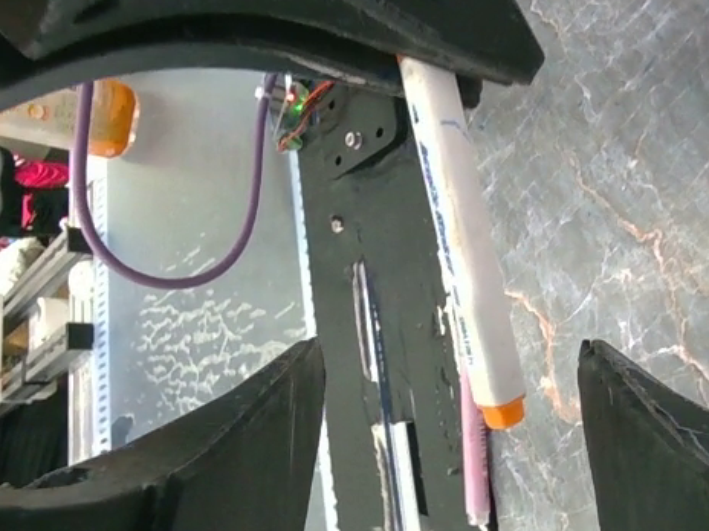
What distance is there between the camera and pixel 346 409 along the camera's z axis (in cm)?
39.7

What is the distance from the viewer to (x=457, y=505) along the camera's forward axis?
0.326 meters

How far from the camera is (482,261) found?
0.155 meters

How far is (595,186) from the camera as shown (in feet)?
0.929

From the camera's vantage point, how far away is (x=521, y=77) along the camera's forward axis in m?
0.164

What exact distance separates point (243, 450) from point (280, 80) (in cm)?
43.2

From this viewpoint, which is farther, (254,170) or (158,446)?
(254,170)

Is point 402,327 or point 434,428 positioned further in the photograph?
point 402,327

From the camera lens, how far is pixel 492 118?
0.336 meters

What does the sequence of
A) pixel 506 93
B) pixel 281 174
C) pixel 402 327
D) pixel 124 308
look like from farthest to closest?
pixel 124 308
pixel 281 174
pixel 402 327
pixel 506 93

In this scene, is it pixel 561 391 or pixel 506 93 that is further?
pixel 506 93

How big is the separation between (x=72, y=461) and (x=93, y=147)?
33.2cm

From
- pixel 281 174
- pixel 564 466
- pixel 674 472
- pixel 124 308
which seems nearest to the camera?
pixel 674 472

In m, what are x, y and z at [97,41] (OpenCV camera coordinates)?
(-0.044, -0.039, 0.123)

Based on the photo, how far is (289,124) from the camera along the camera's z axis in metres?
0.462

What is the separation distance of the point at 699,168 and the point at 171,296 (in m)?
0.465

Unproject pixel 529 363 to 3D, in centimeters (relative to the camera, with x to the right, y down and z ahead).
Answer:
(8.2, 4.6, 30.1)

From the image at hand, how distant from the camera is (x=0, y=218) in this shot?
2085 mm

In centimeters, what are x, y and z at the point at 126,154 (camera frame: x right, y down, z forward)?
(-23.0, -11.3, 72.4)

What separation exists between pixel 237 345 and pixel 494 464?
25.0 centimetres

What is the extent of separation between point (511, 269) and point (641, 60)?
0.112 m

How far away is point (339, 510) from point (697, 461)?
34.4cm

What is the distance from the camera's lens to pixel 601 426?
11.4 centimetres
